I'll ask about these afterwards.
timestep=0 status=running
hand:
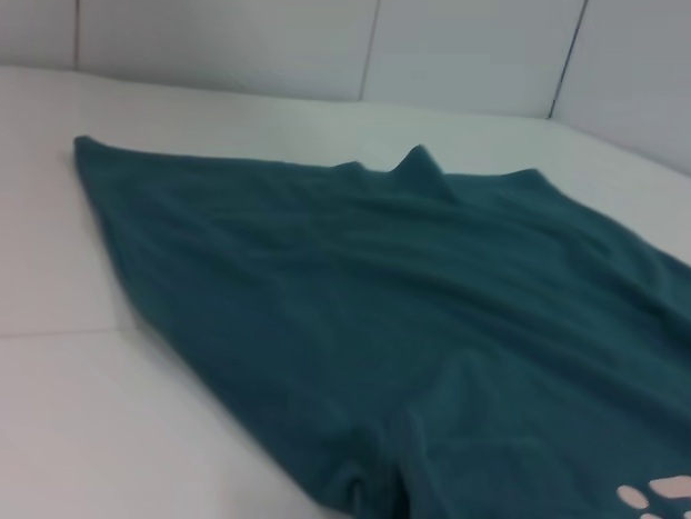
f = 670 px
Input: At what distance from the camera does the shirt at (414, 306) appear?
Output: 43.1 centimeters
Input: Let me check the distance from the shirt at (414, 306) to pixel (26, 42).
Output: 62.9 centimeters
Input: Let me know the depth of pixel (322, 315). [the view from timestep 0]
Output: 39.7 centimeters
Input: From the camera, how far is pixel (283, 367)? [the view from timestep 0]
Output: 33.6 centimeters
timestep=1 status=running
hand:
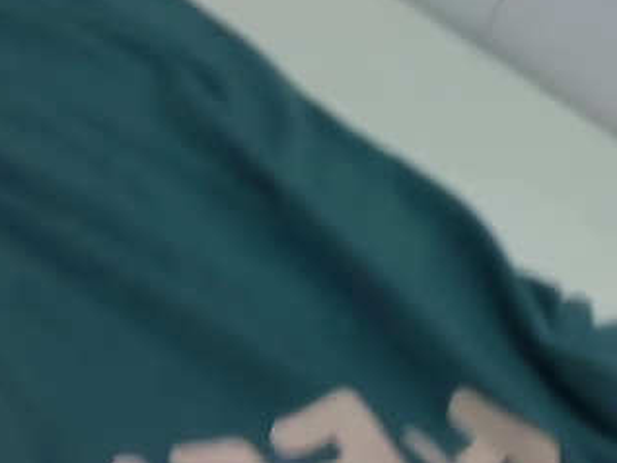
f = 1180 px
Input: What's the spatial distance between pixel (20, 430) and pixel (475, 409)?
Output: 16.0 centimeters
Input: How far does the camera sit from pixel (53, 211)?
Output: 42.3 centimeters
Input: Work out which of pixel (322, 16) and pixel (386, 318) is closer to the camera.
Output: pixel (386, 318)
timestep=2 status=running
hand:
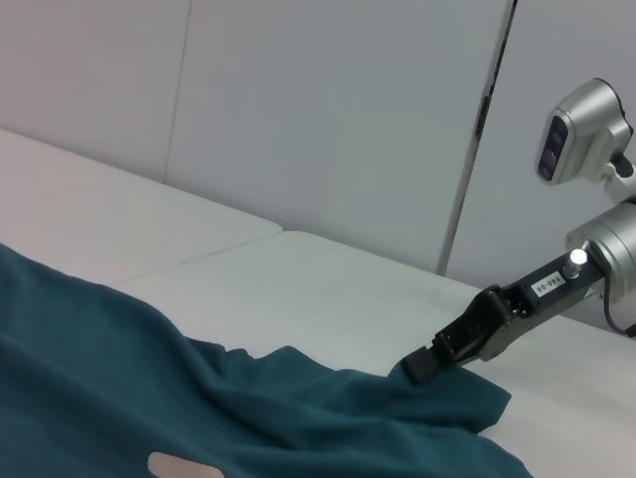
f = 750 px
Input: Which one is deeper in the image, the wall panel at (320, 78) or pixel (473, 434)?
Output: the wall panel at (320, 78)
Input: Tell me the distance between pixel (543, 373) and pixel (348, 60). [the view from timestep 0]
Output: 69.6 centimeters
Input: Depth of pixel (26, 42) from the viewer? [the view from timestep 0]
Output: 80.2 centimeters
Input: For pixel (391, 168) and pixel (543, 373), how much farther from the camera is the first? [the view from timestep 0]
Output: 34.1 centimeters
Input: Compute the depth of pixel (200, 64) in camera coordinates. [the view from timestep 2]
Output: 94.0 centimeters
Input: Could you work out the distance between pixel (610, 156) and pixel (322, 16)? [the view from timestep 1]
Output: 23.7 centimeters
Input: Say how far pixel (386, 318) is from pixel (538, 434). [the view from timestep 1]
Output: 7.3 centimeters
